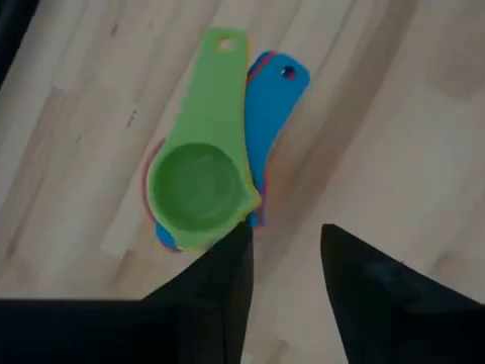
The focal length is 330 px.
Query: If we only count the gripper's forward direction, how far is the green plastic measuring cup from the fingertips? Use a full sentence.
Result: Only counting the approach direction, the green plastic measuring cup is forward of the fingertip plane by 9.5 cm.
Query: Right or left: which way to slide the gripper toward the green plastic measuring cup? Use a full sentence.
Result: Compared with the jaws, the green plastic measuring cup is off to the left.
